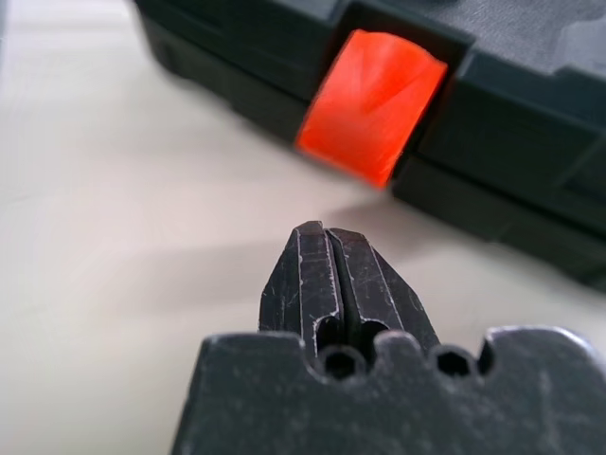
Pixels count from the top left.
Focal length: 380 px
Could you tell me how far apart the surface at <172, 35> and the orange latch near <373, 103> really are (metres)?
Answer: 0.092
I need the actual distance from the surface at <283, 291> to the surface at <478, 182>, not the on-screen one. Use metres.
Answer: 0.077
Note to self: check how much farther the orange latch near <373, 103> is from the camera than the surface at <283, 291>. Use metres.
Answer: 0.025
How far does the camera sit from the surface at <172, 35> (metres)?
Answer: 0.142
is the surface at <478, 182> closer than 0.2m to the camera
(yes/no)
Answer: yes
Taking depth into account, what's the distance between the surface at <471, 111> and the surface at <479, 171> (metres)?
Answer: 0.019
